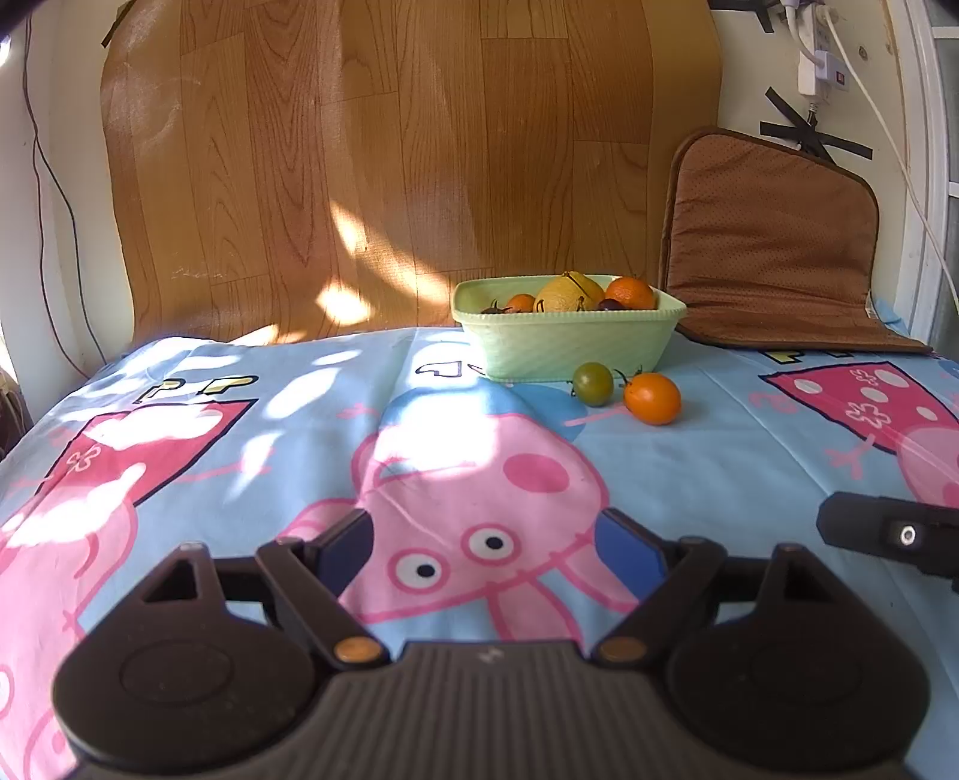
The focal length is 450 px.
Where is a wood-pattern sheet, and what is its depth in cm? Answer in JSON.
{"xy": [390, 168], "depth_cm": 41.9}
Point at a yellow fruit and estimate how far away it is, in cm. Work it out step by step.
Position in the image: (567, 294)
Opposite edges: (539, 291), (604, 291)
Apparent size = 604 - 539 = 65 px
Physical size: about 5.7 cm
Distance from the camera = focal length * physical size / apparent size = 450 * 5.7 / 65 = 39.5 cm
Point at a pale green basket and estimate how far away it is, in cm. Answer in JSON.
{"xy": [564, 348], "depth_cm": 30.5}
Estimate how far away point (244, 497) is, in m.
0.21
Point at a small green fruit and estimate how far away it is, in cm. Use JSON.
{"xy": [592, 384], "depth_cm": 27.4}
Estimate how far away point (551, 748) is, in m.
0.04
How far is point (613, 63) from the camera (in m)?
0.35
